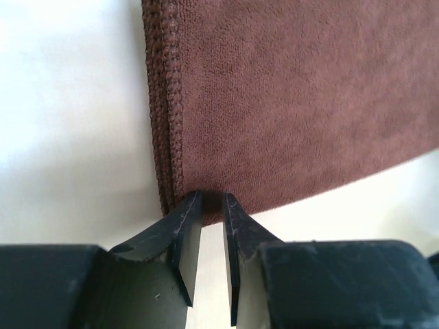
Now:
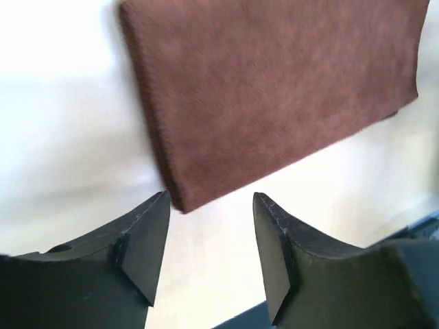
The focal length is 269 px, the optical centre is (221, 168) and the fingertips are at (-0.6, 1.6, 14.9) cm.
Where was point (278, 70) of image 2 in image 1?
[346, 65]
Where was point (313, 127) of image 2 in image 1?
[367, 147]
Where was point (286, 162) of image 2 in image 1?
[324, 187]
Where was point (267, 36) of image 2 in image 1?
[344, 14]
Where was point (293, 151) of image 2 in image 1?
[335, 175]
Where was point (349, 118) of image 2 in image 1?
[410, 141]
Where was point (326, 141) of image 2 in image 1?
[378, 166]
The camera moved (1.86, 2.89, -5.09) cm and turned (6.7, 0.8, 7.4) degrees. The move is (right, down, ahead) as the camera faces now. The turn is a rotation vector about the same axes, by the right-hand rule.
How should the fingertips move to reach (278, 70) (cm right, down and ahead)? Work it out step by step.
In image 1: (346, 65)
Lens distortion: small
Without the rotation = (346, 65) rotated by (-6.7, -0.8, -7.4) degrees = (325, 86)
Parallax in x = 325 − 278 = 47 px
Pixels from centre = 325 − 221 = 104 px
Depth = (focal length × move right − pixels from centre × move ahead) / parallax = (269 × 1.86 − 104 × (-5.09)) / 47 = (500.34 − (-529.36)) / 47 = 1029.7 / 47 = 21.9 cm
Right of the camera = (x − centre x) × depth / focal length = (278 − 221) × 21.9 / 269 = 4.6 cm
Down from the camera = (y − centre y) × depth / focal length = (70 − 168) × 21.9 / 269 = -8.0 cm
Offset = (right, down, depth) − fingertips = (4.6, -8.0, 21.9) − (-0.6, 1.6, 14.9) = (5.2, -9.6, 7.0) cm
Between the fingers? no
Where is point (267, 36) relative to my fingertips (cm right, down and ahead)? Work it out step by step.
In image 1: (344, 14)
Lens distortion: small
Without the rotation = (344, 14) rotated by (-6.7, -0.8, -7.4) degrees = (315, 41)
Parallax in x = 315 − 267 = 48 px
Pixels from centre = 315 − 221 = 94 px
Depth = (focal length × move right − pixels from centre × move ahead) / parallax = (269 × 1.86 − 94 × (-5.09)) / 48 = (500.34 − (-478.46)) / 48 = 978.8 / 48 = 20.4 cm
Right of the camera = (x − centre x) × depth / focal length = (267 − 221) × 20.4 / 269 = 3.5 cm
Down from the camera = (y − centre y) × depth / focal length = (36 − 168) × 20.4 / 269 = -10.0 cm
Offset = (right, down, depth) − fingertips = (3.5, -10.0, 20.4) − (-0.6, 1.6, 14.9) = (4.1, -11.6, 5.5) cm
Between the fingers? no
